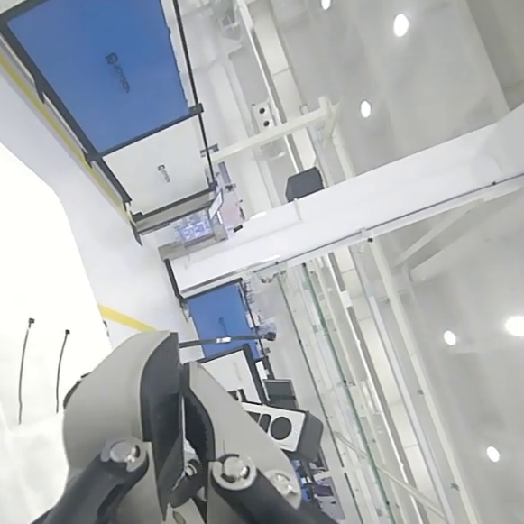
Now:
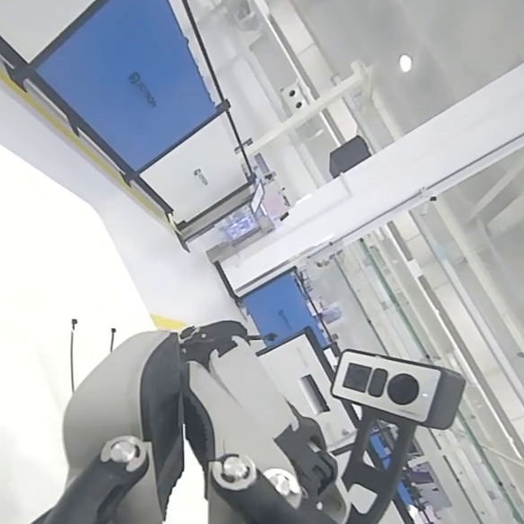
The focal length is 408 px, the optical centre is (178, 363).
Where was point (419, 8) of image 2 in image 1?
[387, 60]
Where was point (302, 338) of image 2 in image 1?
[239, 353]
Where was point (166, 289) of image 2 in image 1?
[112, 278]
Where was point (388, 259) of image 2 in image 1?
[324, 286]
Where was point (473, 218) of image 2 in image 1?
[399, 263]
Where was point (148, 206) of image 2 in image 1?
[106, 191]
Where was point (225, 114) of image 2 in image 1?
[196, 118]
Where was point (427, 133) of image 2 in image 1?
[375, 178]
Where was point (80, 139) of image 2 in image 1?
[45, 106]
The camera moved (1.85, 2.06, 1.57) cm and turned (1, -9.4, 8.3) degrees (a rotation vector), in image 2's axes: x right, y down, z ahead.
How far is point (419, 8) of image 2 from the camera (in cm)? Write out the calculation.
Same point in image 1: (387, 60)
Lens distortion: too large to triangulate
Depth by eye ≈ 326.2 cm
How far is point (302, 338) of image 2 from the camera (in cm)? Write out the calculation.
Same point in image 1: (239, 353)
Lens distortion: small
Without the rotation = (239, 353) rotated by (-1, 9.4, -8.3) degrees = (308, 346)
Parallax in y = 346 - 338 = 8 px, too small to triangulate
Depth by eye ≈ 121.9 cm
